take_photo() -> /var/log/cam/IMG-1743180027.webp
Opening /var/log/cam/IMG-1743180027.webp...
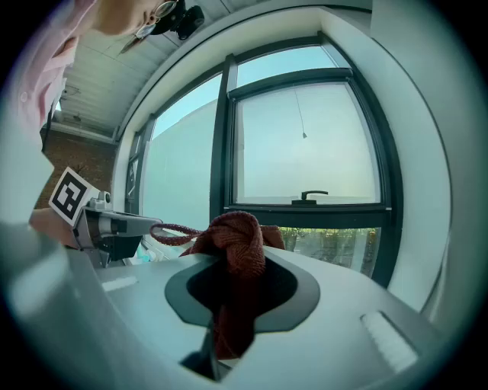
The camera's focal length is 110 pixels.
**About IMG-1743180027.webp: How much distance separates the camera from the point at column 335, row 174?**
about 48.2 centimeters

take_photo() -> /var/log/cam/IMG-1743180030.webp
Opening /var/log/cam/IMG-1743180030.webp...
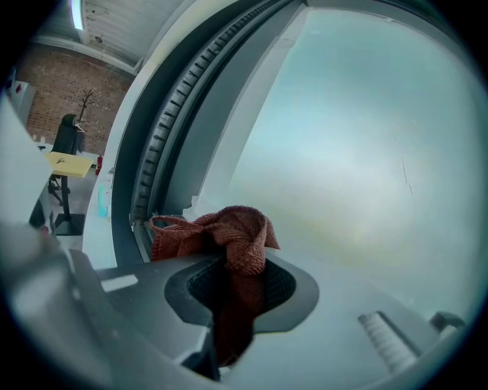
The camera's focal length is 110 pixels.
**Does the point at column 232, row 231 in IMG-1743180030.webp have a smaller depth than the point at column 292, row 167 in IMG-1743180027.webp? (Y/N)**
Y

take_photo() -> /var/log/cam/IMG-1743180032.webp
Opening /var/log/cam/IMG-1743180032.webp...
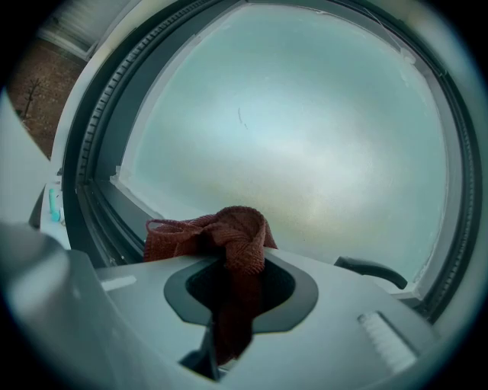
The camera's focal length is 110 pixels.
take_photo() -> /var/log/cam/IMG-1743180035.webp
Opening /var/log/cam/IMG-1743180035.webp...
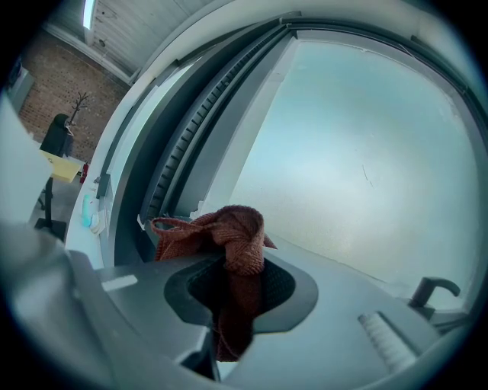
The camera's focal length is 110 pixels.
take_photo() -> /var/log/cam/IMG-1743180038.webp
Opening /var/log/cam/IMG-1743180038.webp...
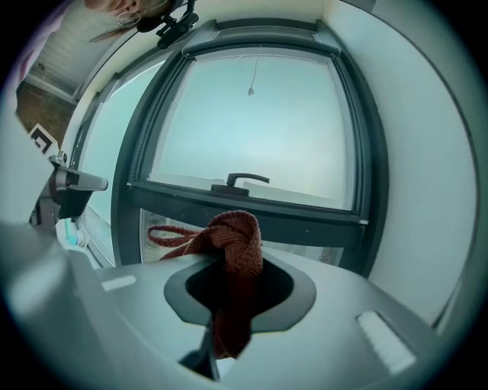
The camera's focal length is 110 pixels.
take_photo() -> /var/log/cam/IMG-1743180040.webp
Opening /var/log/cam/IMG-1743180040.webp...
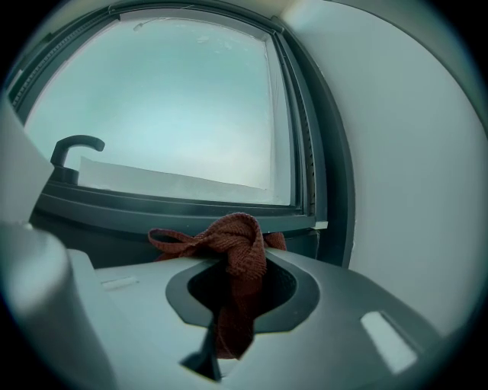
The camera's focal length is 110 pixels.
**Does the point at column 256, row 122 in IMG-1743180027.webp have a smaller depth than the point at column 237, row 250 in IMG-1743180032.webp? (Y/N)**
N

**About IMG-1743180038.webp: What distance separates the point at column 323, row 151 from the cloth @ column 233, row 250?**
about 42.5 centimeters

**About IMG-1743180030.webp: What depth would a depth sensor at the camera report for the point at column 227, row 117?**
about 15.4 centimeters

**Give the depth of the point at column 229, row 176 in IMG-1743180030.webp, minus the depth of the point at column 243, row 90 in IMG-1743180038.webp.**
-23.7 centimeters

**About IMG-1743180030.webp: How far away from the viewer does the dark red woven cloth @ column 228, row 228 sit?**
about 8.2 centimeters

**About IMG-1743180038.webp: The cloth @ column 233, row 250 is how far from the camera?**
about 7.4 centimeters

